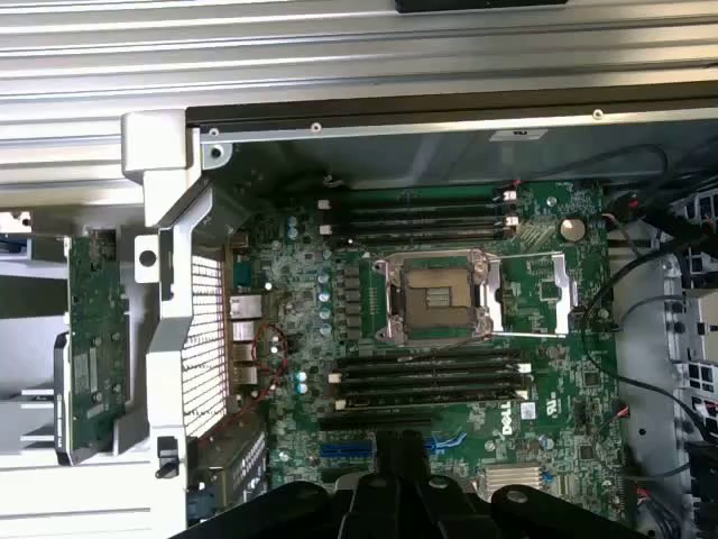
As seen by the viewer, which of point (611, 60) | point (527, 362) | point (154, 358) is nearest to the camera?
point (154, 358)

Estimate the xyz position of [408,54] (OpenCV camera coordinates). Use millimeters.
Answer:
(45, -196, 391)

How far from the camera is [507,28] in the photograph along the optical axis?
391mm

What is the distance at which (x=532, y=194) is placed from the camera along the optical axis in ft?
1.187

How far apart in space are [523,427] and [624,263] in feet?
0.525

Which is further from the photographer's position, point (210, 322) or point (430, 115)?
point (210, 322)

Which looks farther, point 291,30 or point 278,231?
point 291,30

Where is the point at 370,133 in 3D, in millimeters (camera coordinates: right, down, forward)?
(6, -69, 214)

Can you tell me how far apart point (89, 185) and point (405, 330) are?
303 millimetres

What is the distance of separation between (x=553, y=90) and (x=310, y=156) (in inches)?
5.36

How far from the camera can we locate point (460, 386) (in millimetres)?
351

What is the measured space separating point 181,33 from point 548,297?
1.290 feet

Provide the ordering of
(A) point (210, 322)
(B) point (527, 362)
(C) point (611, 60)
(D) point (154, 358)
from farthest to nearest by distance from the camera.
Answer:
(C) point (611, 60) → (B) point (527, 362) → (A) point (210, 322) → (D) point (154, 358)

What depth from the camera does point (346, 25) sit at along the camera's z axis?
0.393 m

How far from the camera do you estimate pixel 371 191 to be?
36.3 centimetres

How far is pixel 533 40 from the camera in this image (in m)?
0.390

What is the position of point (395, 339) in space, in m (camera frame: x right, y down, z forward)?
(0.030, 0.052, 0.355)

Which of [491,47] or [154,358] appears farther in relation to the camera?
[491,47]

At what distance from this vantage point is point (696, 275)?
34.5 centimetres

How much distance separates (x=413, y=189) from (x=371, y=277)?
80 mm

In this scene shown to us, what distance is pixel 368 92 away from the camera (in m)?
0.389

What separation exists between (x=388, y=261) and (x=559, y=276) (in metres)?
0.127

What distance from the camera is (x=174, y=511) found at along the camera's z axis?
204 mm
